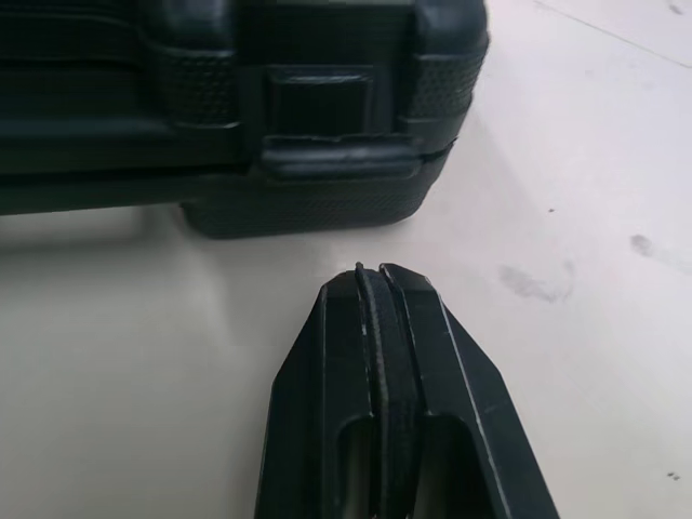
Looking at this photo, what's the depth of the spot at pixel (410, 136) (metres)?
0.086 m or so.
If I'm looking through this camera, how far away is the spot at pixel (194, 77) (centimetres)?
6.8 cm or so.
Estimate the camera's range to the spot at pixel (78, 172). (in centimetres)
I'd estimate 7.6 cm.
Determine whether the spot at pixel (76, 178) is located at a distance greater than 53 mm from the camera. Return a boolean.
true
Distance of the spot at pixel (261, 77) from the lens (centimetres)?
Estimated at 7.2 cm.
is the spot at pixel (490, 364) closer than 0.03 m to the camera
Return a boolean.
false
